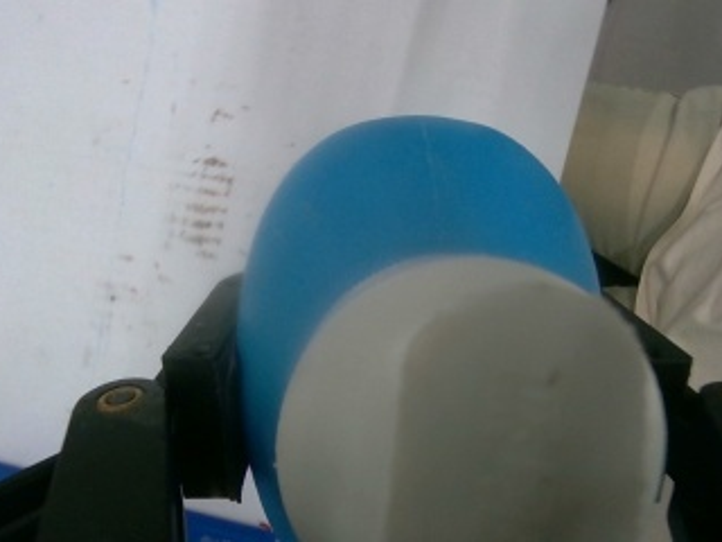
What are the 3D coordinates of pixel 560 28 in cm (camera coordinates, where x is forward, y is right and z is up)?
(32.5, 13.3, 16.1)

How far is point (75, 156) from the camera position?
347mm

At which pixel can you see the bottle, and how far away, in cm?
(418,260), 6.8 cm

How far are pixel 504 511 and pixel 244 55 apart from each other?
346mm

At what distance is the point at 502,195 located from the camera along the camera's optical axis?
79 millimetres

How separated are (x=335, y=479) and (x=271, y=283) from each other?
33 mm

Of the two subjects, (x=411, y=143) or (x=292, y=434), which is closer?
(x=292, y=434)

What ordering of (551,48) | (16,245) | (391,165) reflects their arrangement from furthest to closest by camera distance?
(16,245)
(551,48)
(391,165)

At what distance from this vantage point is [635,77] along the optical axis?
0.930m

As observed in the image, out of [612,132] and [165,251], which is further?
[612,132]

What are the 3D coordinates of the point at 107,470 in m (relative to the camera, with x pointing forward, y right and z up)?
(0.058, -0.030, -0.024)

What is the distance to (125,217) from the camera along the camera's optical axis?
34.7 centimetres

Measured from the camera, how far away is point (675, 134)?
42.7cm

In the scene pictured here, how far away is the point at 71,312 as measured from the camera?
354mm

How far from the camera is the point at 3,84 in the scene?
34.7cm

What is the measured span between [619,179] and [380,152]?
1.423 feet

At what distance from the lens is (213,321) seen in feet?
0.280

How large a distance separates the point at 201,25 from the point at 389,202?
0.328m

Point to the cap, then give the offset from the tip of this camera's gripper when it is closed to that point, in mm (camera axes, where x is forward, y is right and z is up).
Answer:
(474, 407), offset (-56, 5, -8)
